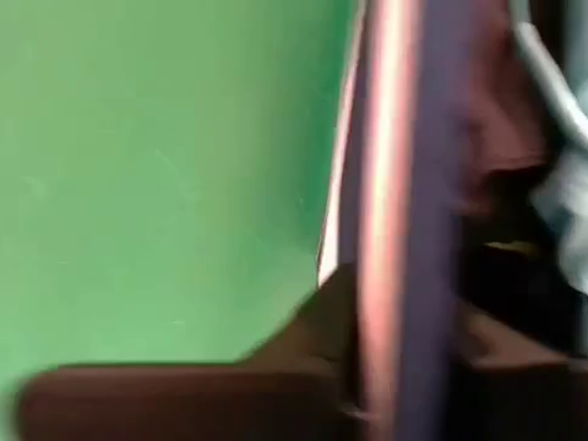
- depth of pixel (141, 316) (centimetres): 22
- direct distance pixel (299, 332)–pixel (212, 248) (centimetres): 16
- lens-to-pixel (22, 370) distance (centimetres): 21
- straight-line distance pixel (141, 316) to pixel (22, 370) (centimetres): 6
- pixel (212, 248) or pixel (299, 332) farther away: pixel (212, 248)
